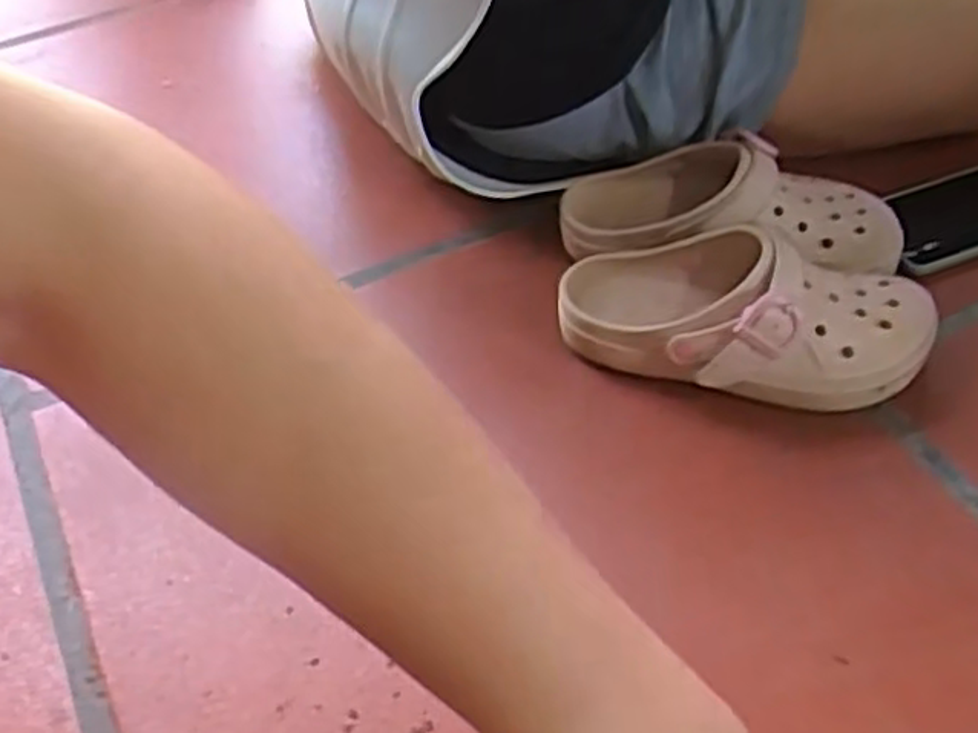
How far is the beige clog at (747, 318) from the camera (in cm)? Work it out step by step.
Edge pixels: (564, 272), (930, 351)
True size ~ 25.2 cm
Apparent size = sqrt((930 - 564)**2 + (351 - 272)**2) = 374 px
Focal length ~ 990 px
Distance = focal length * true size / apparent size = 990 * 25.2 / 374 = 66.7 cm
